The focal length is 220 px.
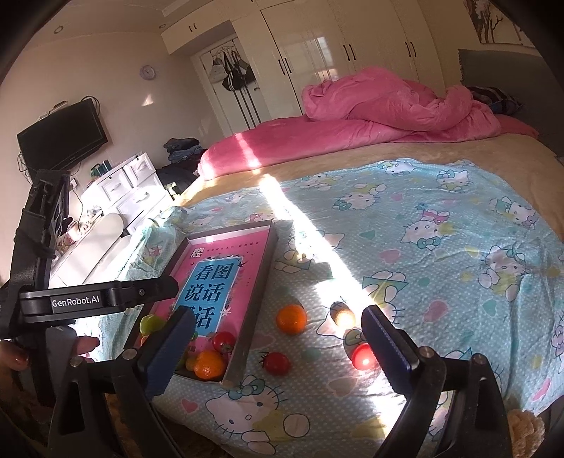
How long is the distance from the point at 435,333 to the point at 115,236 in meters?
1.547

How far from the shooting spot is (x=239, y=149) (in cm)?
87.8

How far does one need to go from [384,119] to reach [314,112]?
14.50 inches

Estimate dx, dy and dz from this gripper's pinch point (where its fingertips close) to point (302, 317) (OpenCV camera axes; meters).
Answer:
(0.027, 0.051, 0.126)

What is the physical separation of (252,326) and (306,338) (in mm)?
76

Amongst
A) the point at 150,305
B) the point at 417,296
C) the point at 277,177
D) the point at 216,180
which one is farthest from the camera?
the point at 216,180

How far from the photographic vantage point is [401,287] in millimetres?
252

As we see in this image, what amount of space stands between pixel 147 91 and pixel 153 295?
2.715m

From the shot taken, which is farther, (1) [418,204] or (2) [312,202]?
(2) [312,202]

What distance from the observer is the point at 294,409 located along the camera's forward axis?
184 millimetres

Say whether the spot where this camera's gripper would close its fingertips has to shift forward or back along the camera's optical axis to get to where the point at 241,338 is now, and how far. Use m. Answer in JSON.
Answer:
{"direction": "forward", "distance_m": 0.118}

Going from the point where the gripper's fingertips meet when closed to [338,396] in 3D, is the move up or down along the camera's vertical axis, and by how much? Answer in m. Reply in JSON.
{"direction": "down", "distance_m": 0.119}

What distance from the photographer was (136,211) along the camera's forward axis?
1.316 meters

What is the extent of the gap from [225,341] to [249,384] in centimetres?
6.2

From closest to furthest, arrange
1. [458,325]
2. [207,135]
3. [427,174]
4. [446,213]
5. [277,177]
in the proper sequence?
[458,325] → [446,213] → [427,174] → [277,177] → [207,135]

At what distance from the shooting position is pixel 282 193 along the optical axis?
0.574 meters

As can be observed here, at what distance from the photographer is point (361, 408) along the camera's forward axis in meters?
0.159

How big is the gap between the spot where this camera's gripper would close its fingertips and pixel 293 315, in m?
0.136

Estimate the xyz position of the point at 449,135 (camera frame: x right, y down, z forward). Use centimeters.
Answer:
(64.9, -42.6, 55.1)

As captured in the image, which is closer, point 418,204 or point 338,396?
point 338,396

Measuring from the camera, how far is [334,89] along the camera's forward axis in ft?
2.491

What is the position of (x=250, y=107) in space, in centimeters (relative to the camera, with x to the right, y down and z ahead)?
(-45.0, -217.7, 285.2)

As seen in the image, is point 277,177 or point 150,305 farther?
point 277,177

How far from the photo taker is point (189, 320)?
105mm

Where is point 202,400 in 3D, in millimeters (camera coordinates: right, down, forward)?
(-101, 201, 218)

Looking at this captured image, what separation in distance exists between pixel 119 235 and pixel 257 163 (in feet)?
3.408

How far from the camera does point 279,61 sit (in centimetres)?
186.6
